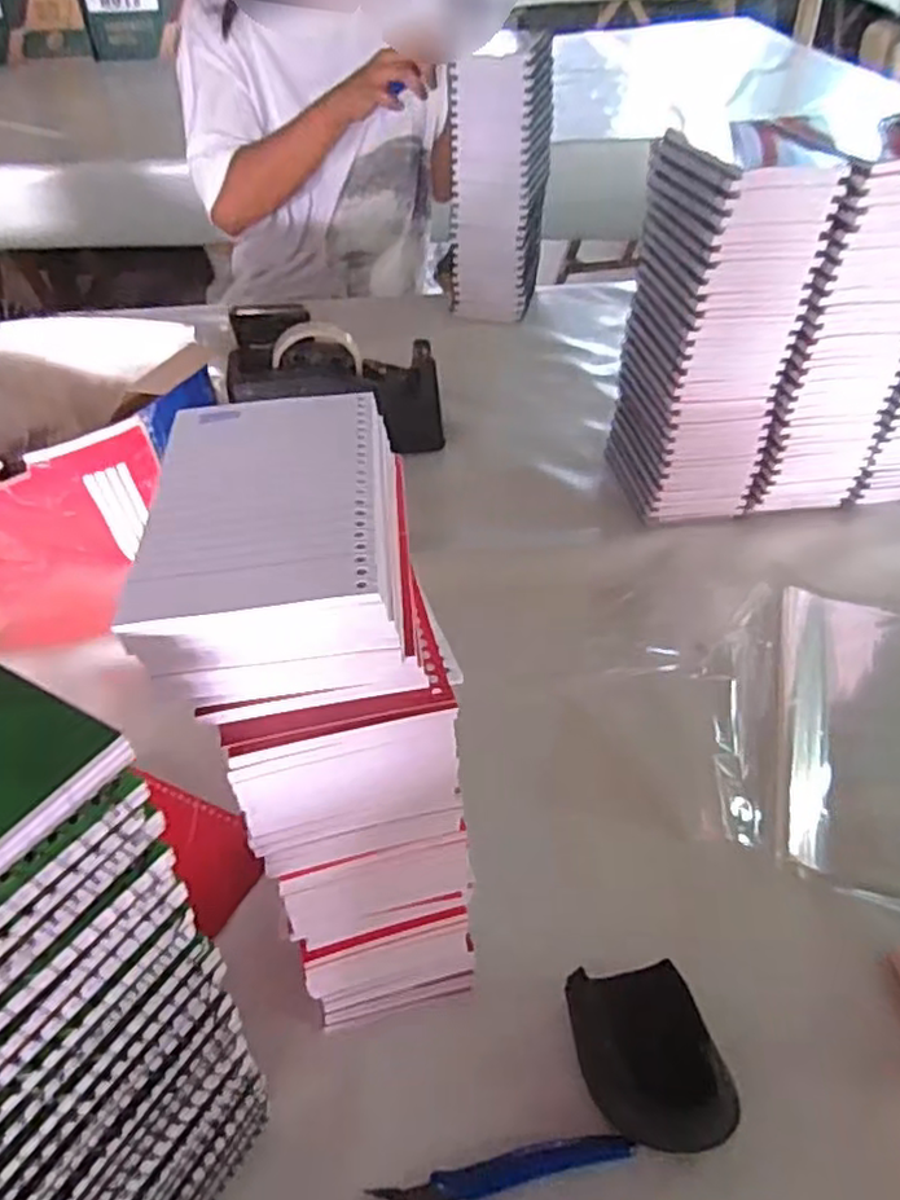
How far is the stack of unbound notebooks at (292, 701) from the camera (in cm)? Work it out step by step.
Endpoints: (215, 405), (387, 1009)
Physical span ≈ 28.3 cm
Span in the image = sqrt((387 - 215)^2 + (1009 - 405)^2) = 628 px
Focal length ≈ 820 px
Distance = focal length * physical span / span in the image = 820 * 28.3 / 628 = 37.0 cm
